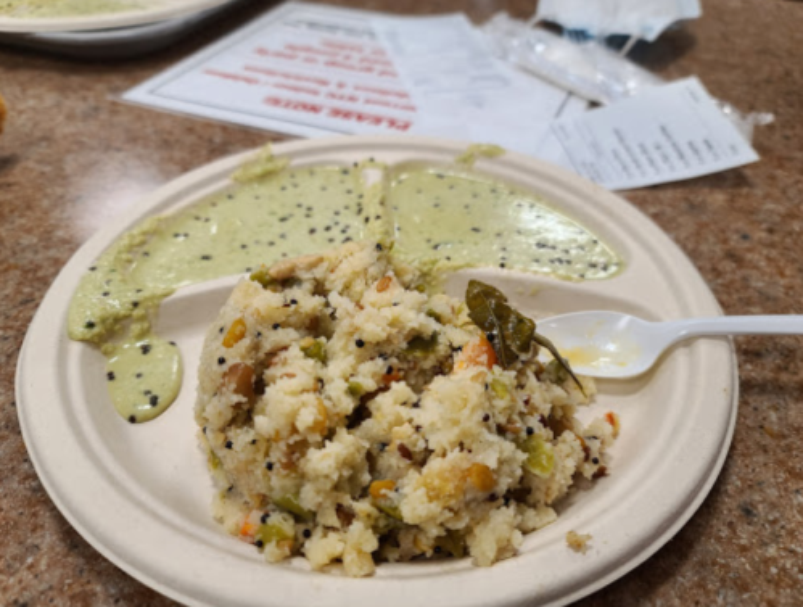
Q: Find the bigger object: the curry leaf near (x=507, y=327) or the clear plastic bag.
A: Looks like the clear plastic bag.
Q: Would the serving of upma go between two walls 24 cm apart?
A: yes
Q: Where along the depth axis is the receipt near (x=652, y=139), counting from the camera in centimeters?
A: It's about 45.1 cm away.
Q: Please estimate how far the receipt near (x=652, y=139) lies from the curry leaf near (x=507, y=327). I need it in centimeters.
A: roughly 20.5 cm
